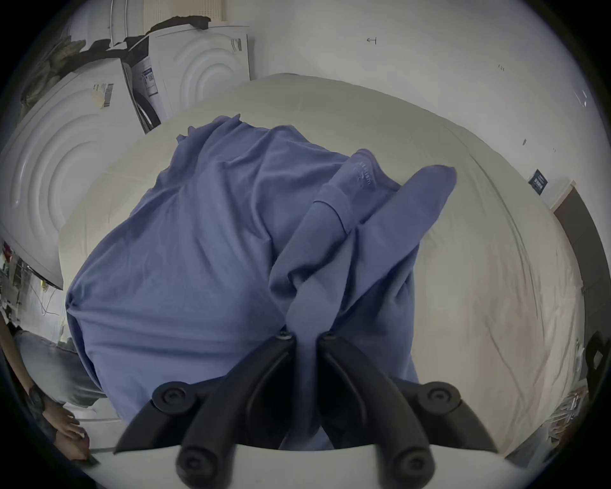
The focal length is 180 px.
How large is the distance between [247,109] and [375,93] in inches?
18.46

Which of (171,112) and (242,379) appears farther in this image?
(171,112)

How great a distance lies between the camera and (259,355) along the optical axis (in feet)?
0.231

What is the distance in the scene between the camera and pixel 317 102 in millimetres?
315

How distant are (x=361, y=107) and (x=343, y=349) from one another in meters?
0.452

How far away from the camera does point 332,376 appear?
0.223 feet

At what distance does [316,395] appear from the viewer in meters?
0.079

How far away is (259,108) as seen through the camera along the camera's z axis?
0.935 feet

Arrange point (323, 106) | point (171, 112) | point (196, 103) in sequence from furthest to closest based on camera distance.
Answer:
point (171, 112), point (196, 103), point (323, 106)

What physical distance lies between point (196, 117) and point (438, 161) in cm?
48.5

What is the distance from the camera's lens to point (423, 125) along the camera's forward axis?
324 mm

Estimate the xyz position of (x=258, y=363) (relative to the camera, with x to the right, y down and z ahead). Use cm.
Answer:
(-2.0, 5.0, 6.5)

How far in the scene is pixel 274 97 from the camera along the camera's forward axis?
33.0 centimetres

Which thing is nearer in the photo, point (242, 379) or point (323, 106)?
point (242, 379)

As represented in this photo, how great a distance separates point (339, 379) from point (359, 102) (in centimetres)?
51.3

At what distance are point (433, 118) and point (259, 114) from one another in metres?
0.564

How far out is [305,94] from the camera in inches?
13.71

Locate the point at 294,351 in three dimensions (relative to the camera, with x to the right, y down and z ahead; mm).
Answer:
(-6, 56, 85)

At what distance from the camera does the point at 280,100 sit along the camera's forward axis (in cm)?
31.2

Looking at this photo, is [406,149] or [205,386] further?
[406,149]

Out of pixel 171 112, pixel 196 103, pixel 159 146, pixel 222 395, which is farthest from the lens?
pixel 171 112

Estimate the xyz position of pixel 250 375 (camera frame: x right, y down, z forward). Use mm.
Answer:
(-21, 50, 56)
